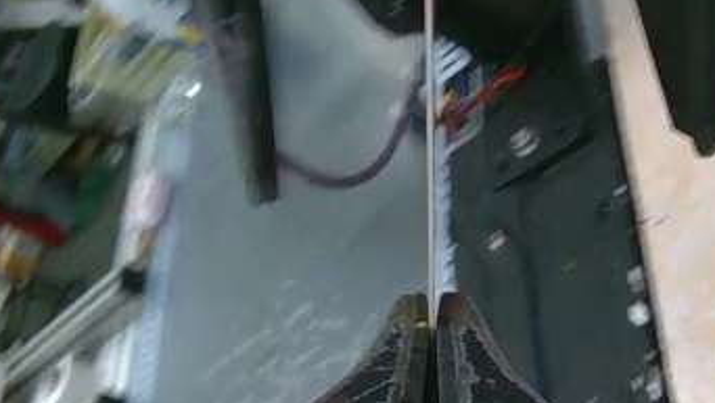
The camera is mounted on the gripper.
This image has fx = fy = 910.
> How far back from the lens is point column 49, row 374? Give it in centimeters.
92.3 cm.
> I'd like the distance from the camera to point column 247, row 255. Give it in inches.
27.5 in.
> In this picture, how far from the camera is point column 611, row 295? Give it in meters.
0.395 m.
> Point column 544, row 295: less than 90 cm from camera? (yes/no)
Yes.
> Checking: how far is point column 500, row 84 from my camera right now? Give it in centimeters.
50.5 cm.
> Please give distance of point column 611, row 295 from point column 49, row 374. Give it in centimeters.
68.1 cm.
